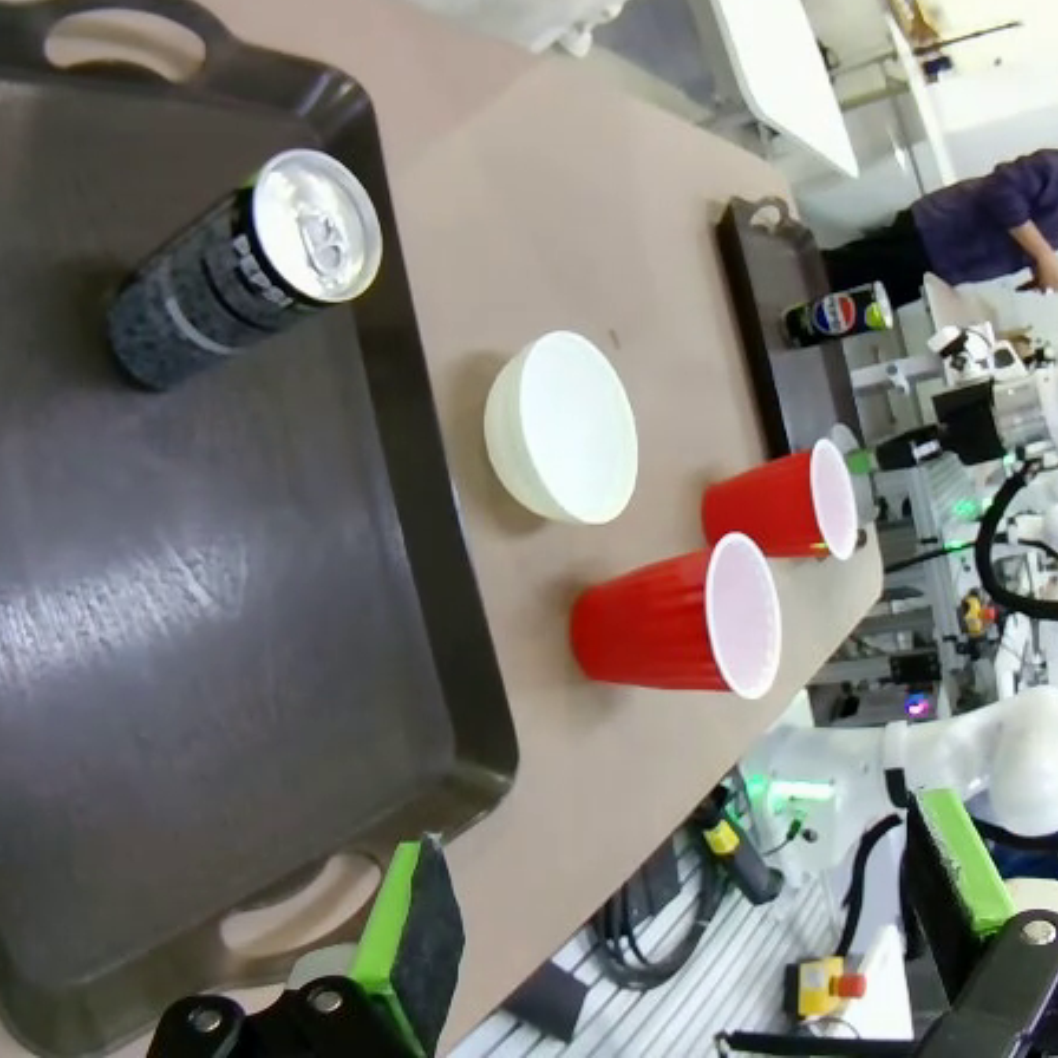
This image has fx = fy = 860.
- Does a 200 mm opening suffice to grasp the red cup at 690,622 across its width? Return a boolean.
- true
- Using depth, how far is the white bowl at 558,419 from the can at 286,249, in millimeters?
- 251 mm
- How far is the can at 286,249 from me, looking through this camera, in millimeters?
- 231 mm
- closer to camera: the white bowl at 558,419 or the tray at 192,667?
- the tray
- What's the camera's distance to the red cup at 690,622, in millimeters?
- 457 mm
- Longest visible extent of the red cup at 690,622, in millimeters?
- 129 mm
